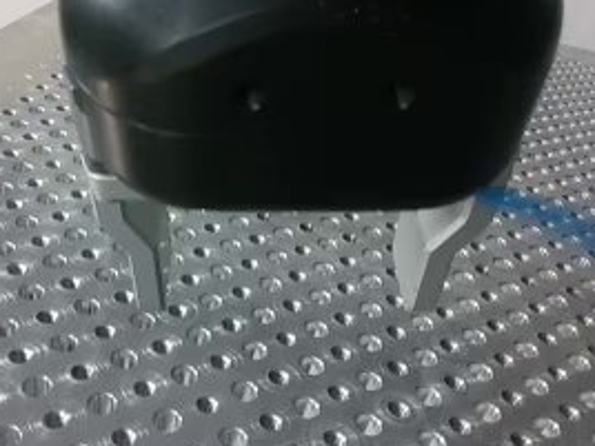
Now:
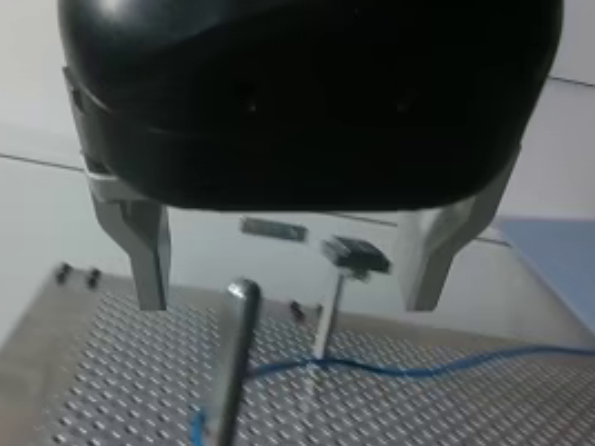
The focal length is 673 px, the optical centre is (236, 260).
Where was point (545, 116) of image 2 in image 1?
out of view
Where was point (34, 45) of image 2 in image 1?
out of view
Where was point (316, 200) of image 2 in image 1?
on the gripper
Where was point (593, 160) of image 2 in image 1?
out of view
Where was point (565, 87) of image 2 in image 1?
out of view
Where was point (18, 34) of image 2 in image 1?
out of view
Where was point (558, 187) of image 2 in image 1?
out of view
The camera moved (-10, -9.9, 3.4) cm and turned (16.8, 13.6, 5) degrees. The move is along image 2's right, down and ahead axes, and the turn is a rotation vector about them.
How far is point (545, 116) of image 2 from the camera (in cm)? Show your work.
Match in image 1: out of view, so can't triangulate
Depth by eye ≈ 125.8 cm
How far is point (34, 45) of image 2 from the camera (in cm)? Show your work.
Match in image 1: out of view, so can't triangulate
Depth by eye ≈ 111.9 cm
